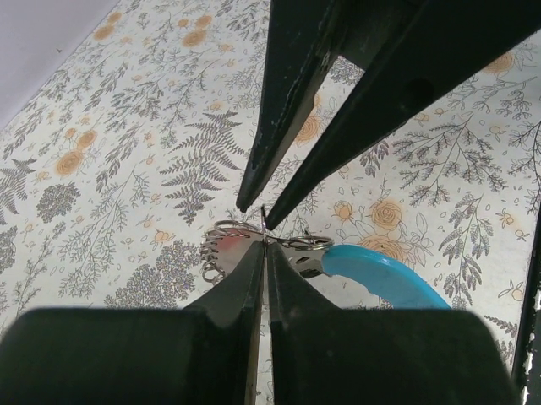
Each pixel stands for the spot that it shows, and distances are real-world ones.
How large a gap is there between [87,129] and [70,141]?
0.094ft

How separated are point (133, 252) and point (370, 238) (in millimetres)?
242

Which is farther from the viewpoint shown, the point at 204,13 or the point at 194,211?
the point at 204,13

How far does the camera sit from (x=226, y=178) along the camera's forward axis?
14.29 inches

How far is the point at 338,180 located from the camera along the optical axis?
329 millimetres

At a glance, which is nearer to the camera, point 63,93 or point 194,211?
point 194,211

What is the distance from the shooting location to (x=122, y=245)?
0.354 m

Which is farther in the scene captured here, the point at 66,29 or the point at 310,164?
the point at 66,29

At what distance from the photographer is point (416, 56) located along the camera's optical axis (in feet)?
0.247

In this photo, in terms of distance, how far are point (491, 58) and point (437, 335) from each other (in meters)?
0.063

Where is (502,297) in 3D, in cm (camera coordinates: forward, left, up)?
(24.8, -17.6, -6.9)

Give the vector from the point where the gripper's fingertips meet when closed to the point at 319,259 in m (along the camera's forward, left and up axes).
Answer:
(0.005, -0.026, -0.006)

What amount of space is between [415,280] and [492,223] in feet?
0.586

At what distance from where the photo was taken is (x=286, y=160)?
35.5 centimetres

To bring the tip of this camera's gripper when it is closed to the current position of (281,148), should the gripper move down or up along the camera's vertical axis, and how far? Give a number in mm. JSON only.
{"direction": "up", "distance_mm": 39}

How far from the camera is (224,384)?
5.4 cm

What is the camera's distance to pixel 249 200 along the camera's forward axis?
13.3 cm

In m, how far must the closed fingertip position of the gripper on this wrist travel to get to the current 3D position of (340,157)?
0.062

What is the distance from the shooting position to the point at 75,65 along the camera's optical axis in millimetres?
552

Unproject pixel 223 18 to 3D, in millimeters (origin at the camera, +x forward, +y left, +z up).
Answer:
(512, 77, 297)

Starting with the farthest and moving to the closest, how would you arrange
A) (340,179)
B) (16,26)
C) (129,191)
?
(16,26)
(129,191)
(340,179)

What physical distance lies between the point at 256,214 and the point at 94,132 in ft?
0.943

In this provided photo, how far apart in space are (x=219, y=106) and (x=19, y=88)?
38.2 cm

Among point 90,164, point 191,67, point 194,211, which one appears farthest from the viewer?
point 191,67

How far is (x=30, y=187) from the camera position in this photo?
0.434 meters

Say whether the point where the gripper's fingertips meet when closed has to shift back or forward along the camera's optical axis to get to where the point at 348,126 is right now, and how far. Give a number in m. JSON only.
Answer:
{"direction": "back", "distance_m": 0.054}

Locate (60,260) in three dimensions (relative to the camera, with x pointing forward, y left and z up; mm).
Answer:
(365, 238, -60)
